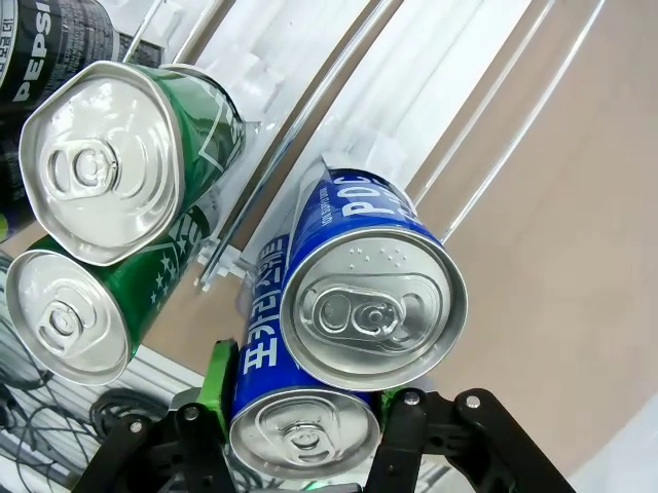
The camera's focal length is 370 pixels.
(1) Which object has the greater depth, point (358, 78) or point (101, 224)? Return JSON.
Solution: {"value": "point (358, 78)"}
(2) Measure point (371, 231) to point (358, 78), straight line. Answer in cm. Return JSON.
Solution: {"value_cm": 14.0}
(3) What's the distance between point (185, 80) and point (35, 93) (cm)? Return JSON.
Solution: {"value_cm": 5.4}
